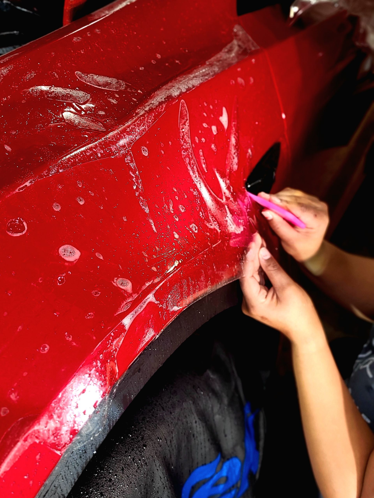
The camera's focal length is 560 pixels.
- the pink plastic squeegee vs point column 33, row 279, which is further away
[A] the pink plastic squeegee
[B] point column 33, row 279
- A
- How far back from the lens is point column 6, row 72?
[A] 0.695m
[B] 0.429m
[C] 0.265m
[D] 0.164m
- A
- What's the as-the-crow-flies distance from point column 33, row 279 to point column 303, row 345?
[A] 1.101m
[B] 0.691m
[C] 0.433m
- C
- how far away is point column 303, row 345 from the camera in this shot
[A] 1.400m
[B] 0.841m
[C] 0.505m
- B
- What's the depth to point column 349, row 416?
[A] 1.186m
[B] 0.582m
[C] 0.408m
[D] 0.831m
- D
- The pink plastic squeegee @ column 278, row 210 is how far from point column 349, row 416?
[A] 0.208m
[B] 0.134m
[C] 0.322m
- C
